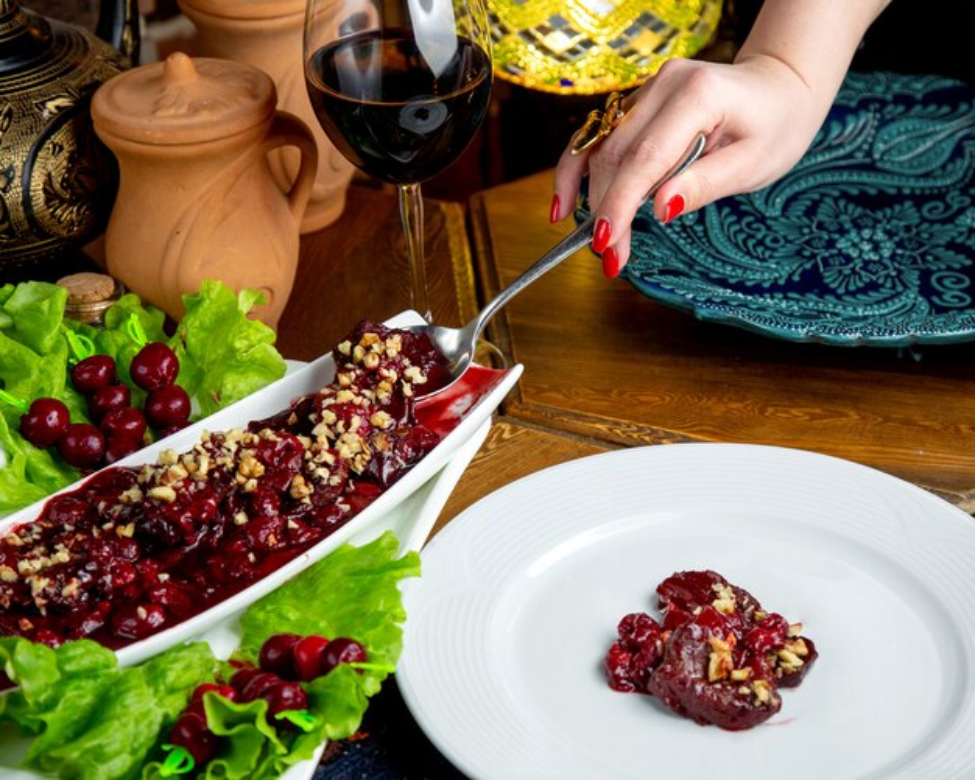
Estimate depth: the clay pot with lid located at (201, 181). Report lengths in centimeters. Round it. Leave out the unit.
114
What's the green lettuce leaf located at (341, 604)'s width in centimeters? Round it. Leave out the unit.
9
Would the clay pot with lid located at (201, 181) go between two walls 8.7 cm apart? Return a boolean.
false
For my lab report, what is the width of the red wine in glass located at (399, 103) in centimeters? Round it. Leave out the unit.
9
